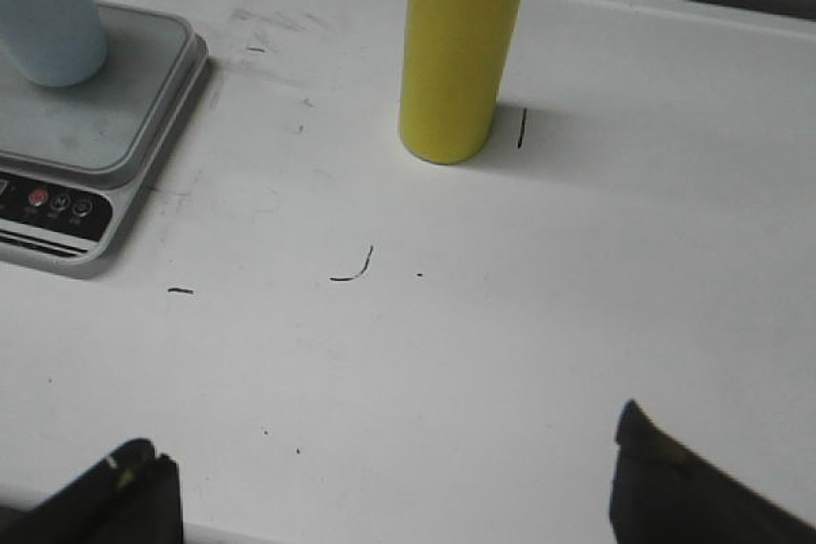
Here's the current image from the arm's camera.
If the arm must stay on the far side of the yellow bottle at <458, 29> from the cup, which side of the yellow bottle at <458, 29> should it be on, left or right?
right
If the yellow bottle at <458, 29> and the cup got mixed up and traded places, where would the yellow bottle at <458, 29> sit relative to the cup afterward, left or right?
left
If this photo were flipped left to right, which half would the part of the scale at <49, 164> appear in, right or left?
right
